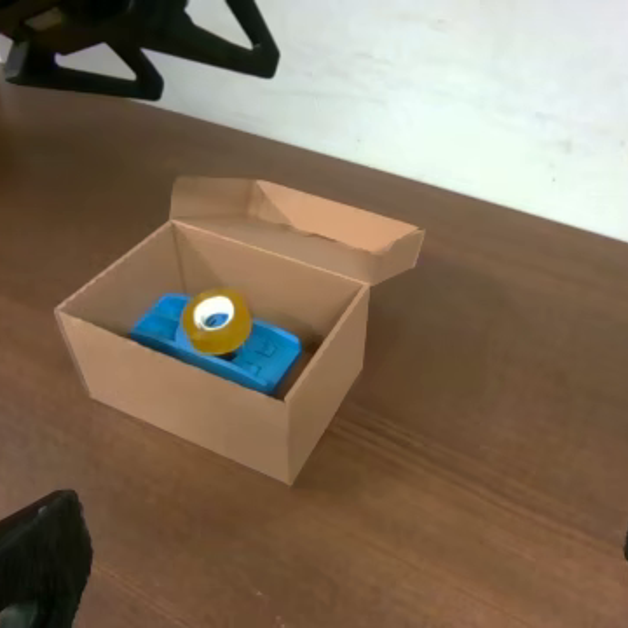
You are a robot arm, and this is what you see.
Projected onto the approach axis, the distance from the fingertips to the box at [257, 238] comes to 42.0 cm.
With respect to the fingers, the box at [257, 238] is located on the left.
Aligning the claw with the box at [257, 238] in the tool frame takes 9.8 cm to the left and 8.0 cm down.
